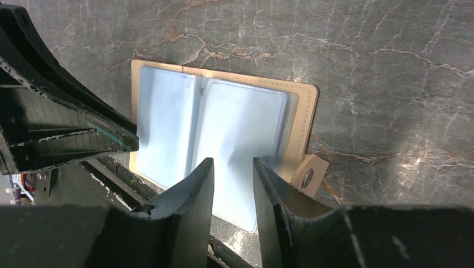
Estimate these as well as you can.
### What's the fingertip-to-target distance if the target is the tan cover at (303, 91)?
2.4in

